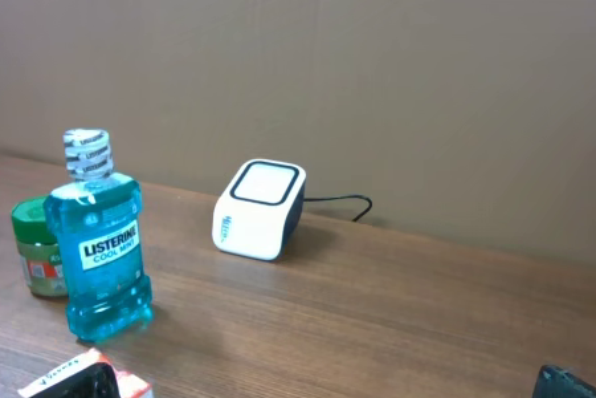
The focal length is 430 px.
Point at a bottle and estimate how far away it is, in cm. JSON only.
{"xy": [93, 207], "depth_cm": 32.4}
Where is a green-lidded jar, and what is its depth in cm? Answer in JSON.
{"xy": [36, 240], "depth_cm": 38.4}
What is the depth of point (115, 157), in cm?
74.1
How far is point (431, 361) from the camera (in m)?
0.386
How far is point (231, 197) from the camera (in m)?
0.523
